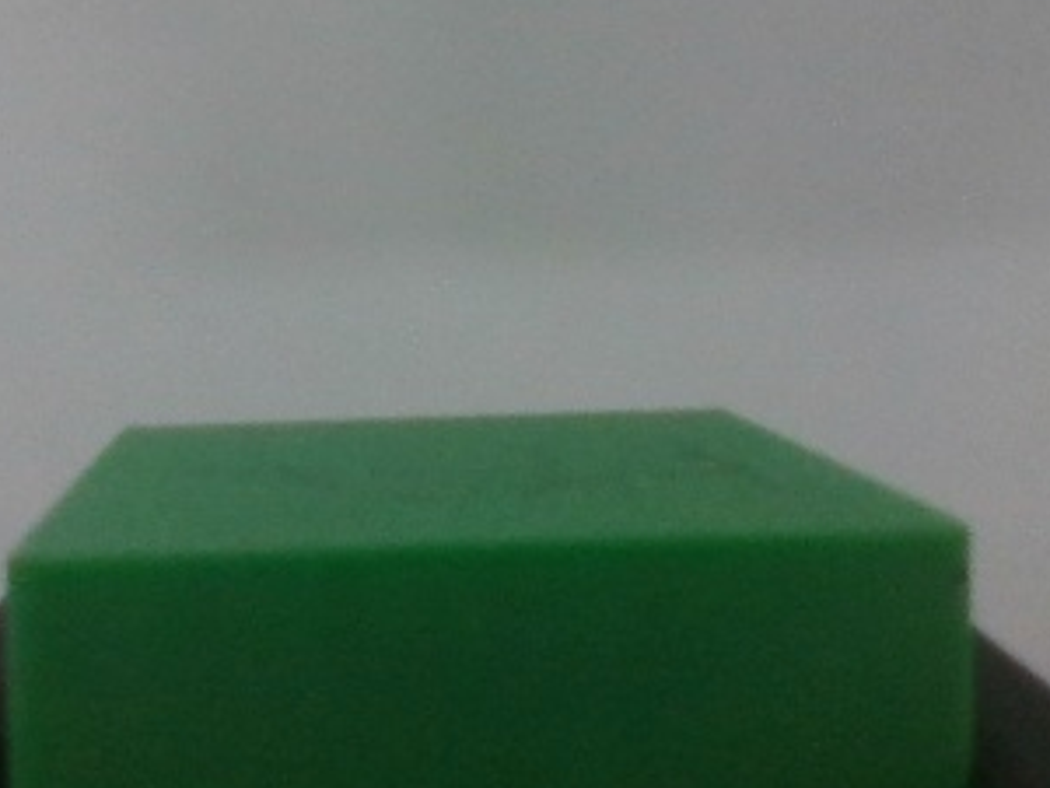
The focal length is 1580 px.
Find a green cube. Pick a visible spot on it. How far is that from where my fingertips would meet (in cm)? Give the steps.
Where the fingertips would meet: at (469, 669), depth ≈ 11.9 cm
Green cube: at (509, 663), depth ≈ 8.9 cm
Ahead = object depth − fingertip depth = 8.9 − 11.9 = -3.0 cm
Right of the fingertips ≈ 0.1 cm
Down from the fingertips ≈ -0.8 cm
Distance = √(ahead² + right² + down²) = √((-3.0)² + 0.1² + (-0.8)²) = 3.1 cm
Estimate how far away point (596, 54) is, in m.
0.209
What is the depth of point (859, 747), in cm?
9.2
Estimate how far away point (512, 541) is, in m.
0.090
